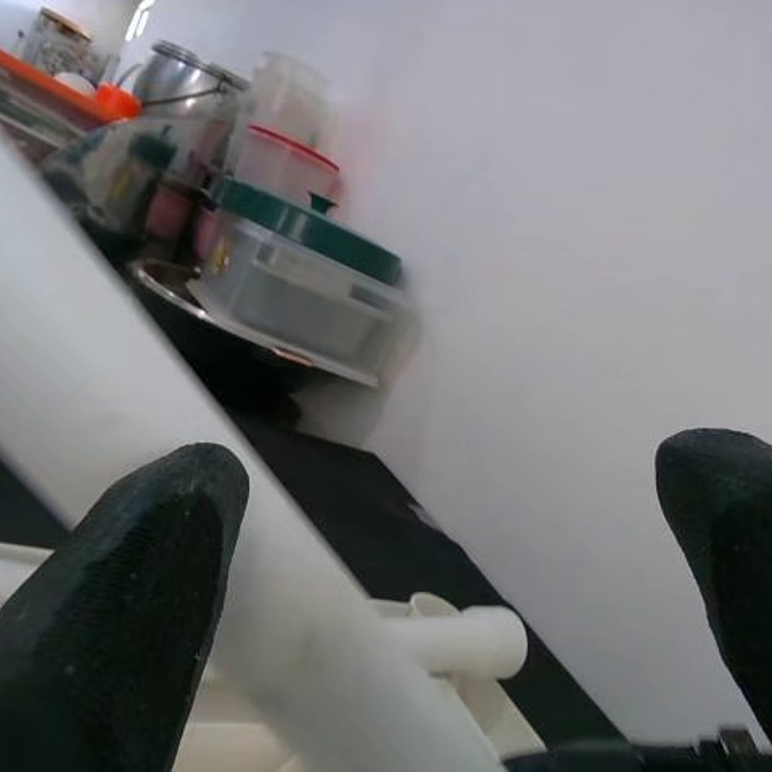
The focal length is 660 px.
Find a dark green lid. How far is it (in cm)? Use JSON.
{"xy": [298, 224], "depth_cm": 96.8}
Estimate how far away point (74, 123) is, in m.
1.079
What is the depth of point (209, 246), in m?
1.072
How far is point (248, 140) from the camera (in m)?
1.300
